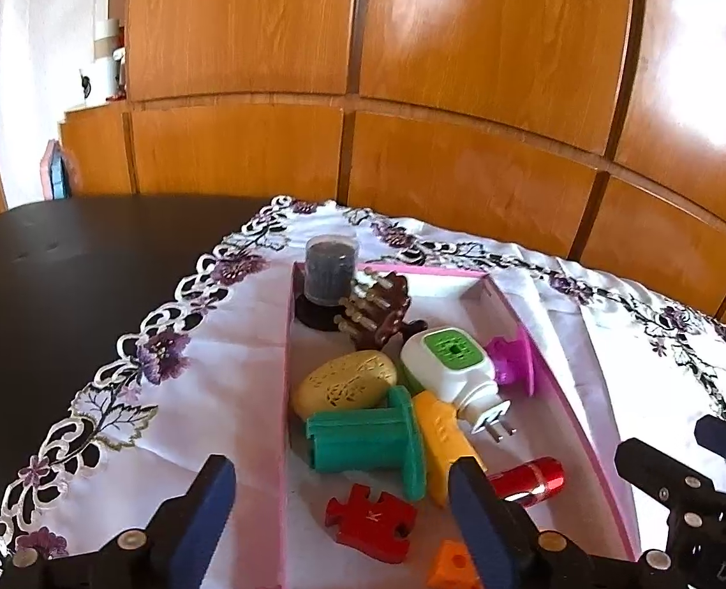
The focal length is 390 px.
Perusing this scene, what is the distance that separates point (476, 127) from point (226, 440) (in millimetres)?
502

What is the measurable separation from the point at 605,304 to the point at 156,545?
0.53 metres

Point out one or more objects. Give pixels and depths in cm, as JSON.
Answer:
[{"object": "yellow perforated oval case", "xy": [346, 384], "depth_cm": 23.2}, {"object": "green flanged cylinder", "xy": [369, 441], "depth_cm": 19.5}, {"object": "glossy red metallic cylinder", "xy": [527, 479], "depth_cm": 18.7}, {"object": "white tablecloth", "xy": [229, 410], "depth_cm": 24.1}, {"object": "dark cylindrical jar", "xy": [331, 275], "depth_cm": 30.1}, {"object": "orange holed block", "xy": [455, 568], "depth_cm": 15.0}]

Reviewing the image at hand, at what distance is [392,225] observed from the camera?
51.9 centimetres

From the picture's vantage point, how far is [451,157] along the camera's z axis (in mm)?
536

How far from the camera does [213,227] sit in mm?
478

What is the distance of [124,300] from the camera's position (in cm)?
33.6

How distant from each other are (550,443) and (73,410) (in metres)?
0.35

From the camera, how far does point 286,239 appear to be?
45.2 centimetres

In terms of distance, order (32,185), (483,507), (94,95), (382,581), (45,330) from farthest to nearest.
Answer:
(32,185) → (94,95) → (45,330) → (382,581) → (483,507)

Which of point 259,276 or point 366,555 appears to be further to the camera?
point 259,276

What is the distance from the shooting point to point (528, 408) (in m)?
0.27

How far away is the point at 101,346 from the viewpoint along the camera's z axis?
279 millimetres

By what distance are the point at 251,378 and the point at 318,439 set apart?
0.10 m

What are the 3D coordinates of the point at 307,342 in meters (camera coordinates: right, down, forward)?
(-0.043, 0.037, 0.301)

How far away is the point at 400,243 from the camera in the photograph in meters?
0.47

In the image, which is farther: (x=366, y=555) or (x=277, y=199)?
(x=277, y=199)

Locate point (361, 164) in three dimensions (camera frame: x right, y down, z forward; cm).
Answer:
(-0.1, -19.4, 56.3)
